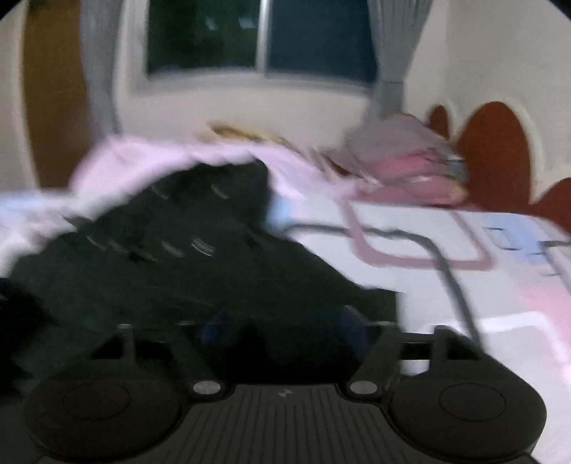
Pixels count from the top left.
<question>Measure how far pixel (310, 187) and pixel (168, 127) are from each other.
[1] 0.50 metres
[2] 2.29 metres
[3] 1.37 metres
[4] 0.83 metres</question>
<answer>[3] 1.37 metres</answer>
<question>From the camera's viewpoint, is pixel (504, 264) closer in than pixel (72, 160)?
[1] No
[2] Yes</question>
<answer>[2] Yes</answer>
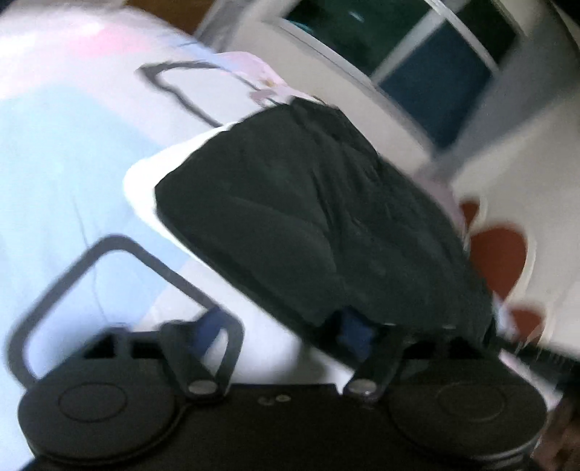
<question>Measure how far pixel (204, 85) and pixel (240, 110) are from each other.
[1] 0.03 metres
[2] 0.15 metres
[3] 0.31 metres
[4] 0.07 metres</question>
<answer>[4] 0.07 metres</answer>
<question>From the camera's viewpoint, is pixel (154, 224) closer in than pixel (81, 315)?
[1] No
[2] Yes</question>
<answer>[1] No</answer>
